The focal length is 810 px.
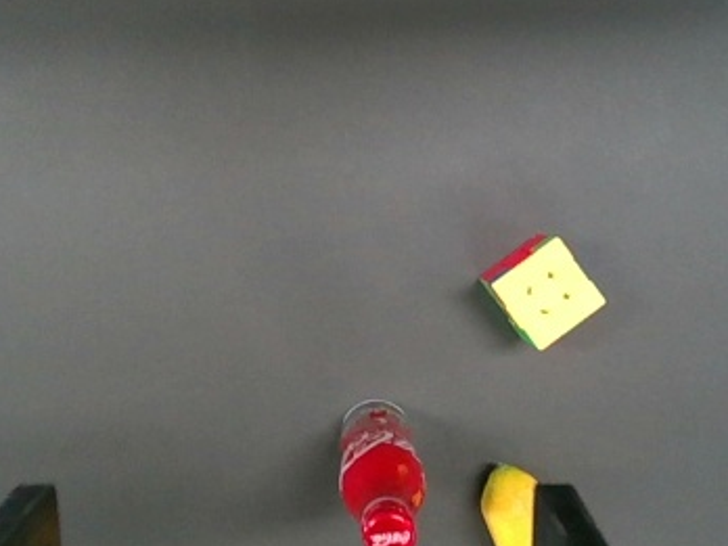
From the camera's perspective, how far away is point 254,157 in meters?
0.59

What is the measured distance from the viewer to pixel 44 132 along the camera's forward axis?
0.58 metres

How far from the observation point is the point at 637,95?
59.4cm

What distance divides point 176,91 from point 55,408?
9.93 inches

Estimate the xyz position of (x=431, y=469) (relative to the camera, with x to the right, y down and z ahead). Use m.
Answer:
(0.050, 0.145, 0.610)

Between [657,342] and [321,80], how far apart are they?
0.32 metres

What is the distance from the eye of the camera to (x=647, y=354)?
1.996ft

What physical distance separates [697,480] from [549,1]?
0.37 meters

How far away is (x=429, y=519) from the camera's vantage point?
0.61m

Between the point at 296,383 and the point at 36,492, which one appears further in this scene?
the point at 296,383

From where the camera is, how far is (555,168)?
596 millimetres

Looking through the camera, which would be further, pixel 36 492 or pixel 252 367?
pixel 252 367

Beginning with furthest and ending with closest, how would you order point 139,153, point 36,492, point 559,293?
point 139,153, point 559,293, point 36,492

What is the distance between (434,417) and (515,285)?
4.96 inches

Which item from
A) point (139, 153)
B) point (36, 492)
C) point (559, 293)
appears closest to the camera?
point (36, 492)

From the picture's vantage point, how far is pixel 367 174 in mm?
591

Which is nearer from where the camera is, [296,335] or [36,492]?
[36,492]

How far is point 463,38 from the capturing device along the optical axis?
58.6 cm

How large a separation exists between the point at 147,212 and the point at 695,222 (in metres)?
0.41

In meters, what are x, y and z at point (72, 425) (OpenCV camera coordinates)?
(-0.217, 0.113, 0.598)

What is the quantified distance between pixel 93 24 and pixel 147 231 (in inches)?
6.21

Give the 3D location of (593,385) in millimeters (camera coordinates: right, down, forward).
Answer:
(169, 83, 609)

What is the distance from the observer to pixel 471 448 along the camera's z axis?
610mm
